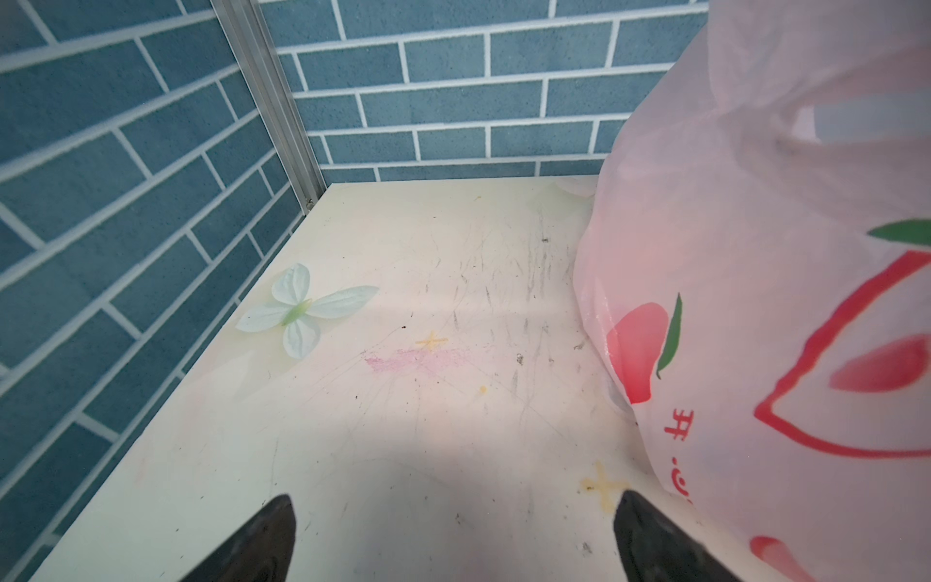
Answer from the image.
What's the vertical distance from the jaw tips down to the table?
9 cm
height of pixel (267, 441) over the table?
0 cm
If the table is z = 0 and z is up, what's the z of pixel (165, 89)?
14 cm
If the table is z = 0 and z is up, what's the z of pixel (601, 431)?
0 cm
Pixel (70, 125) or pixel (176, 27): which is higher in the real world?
pixel (176, 27)
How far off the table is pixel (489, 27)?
14 cm
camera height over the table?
19 cm
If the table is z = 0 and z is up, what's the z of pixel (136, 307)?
3 cm
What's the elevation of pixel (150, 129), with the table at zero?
12 cm
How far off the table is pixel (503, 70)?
10 cm
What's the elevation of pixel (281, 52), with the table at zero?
13 cm
